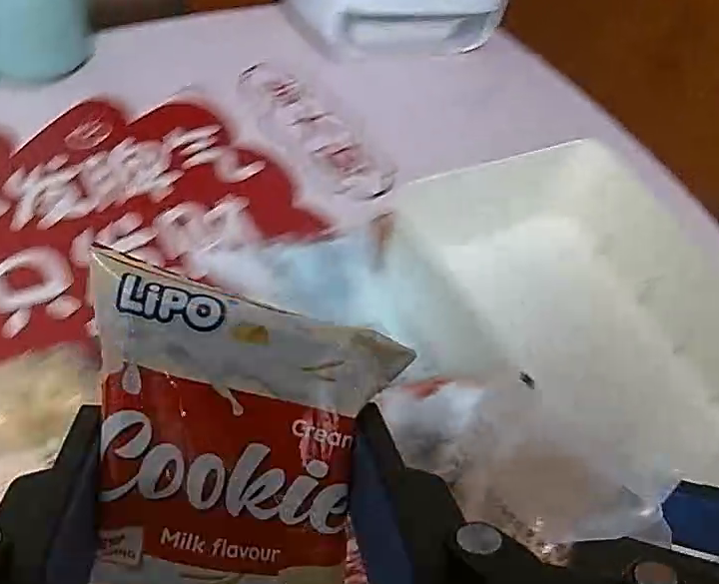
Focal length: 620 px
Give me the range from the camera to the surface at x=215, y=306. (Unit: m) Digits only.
0.11

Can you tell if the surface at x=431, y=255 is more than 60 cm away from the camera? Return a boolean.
False

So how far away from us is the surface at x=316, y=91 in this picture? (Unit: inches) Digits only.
25

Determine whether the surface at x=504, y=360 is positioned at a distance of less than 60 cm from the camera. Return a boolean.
True

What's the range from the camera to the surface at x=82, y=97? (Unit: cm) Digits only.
54

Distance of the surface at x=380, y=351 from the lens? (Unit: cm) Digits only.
12

